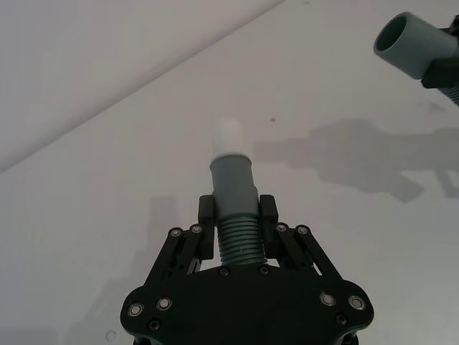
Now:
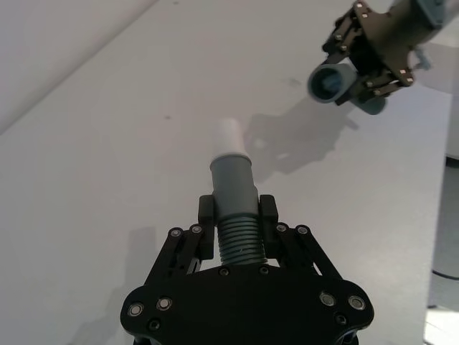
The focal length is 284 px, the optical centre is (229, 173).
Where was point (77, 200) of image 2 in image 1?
[164, 186]
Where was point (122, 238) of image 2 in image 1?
hidden
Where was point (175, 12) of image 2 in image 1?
[304, 12]
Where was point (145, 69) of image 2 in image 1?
[261, 65]
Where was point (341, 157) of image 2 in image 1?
out of view
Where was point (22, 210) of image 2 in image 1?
[114, 182]
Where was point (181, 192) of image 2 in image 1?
hidden
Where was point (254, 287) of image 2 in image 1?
on the gripper
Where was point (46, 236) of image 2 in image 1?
[127, 215]
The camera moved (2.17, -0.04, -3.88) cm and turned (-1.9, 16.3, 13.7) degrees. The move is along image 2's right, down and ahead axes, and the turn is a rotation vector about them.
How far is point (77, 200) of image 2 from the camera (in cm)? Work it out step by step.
Same point in image 1: (164, 186)
Lens distortion: small
Without the rotation = (164, 186) rotated by (1.9, -16.3, -13.7) degrees = (76, 205)
Shift in y = 205 - 200 = 5 px, too small to triangulate
Depth by eye ≈ 27.5 cm
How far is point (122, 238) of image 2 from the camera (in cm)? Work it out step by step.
Same point in image 1: hidden, so can't triangulate
Depth by eye ≈ 26.2 cm
